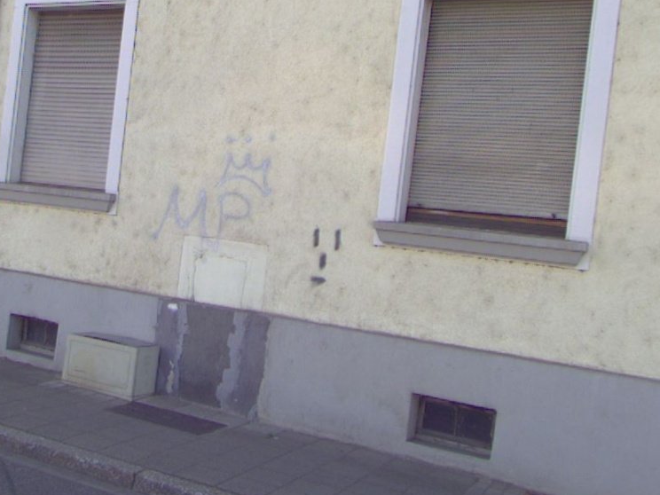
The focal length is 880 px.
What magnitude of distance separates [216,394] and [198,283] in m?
0.94

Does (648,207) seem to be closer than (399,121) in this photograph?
Yes

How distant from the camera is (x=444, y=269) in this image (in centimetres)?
685

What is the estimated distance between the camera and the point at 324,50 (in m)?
7.30

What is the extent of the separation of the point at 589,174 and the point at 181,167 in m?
3.30

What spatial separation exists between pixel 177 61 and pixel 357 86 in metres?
1.71

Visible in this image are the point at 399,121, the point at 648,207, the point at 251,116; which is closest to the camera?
the point at 648,207

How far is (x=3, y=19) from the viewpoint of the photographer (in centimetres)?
851

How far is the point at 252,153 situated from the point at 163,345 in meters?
1.80

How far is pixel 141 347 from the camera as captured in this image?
24.3ft

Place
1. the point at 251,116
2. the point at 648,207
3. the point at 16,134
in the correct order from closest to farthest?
the point at 648,207, the point at 251,116, the point at 16,134

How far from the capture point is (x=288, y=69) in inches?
290

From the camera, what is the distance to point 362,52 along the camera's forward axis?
7145 millimetres

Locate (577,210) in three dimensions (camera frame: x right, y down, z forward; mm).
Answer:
(1684, -248, 6543)

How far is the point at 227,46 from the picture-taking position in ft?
24.8

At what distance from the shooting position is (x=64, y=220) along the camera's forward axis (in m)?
8.11

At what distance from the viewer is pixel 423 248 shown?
6.84 meters

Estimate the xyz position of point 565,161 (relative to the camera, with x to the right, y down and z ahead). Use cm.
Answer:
(165, -60, 674)

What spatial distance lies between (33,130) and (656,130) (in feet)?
18.3

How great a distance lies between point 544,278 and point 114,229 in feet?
12.2

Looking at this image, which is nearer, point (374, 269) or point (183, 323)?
point (374, 269)

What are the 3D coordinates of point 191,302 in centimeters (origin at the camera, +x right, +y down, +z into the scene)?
(-122, 46, 758)

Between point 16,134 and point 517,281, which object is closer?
point 517,281
